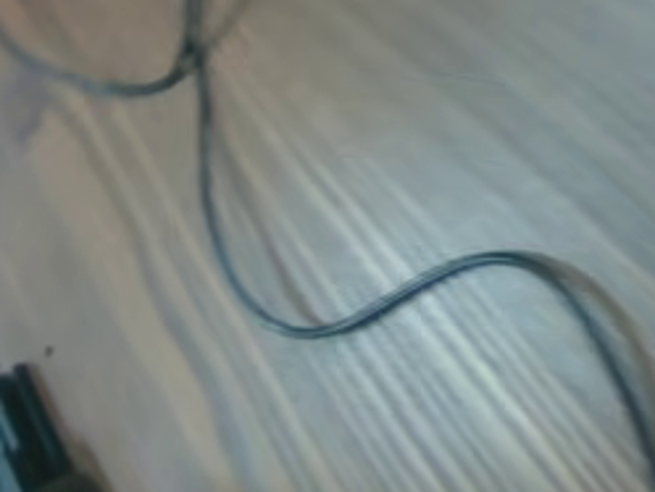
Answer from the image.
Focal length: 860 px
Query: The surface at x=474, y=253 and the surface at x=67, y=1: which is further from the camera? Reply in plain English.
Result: I'd go with the surface at x=67, y=1.
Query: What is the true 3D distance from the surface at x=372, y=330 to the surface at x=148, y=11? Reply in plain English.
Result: roughly 0.177 meters
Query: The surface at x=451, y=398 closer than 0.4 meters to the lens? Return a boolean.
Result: true
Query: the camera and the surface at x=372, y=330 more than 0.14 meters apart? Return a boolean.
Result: true
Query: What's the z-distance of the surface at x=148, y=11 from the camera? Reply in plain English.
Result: It's 0.365 meters away.
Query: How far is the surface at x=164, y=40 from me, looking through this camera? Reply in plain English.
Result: It's about 0.357 meters away.
